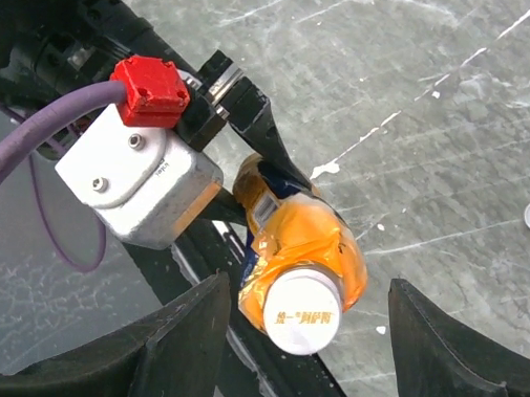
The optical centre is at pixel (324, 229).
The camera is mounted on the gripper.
What are the camera-frame x, y, z coordinates of the bottle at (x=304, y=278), in inches? The axes are x right, y down, z forward.
=> (-0.3, 0.7, 6.9)
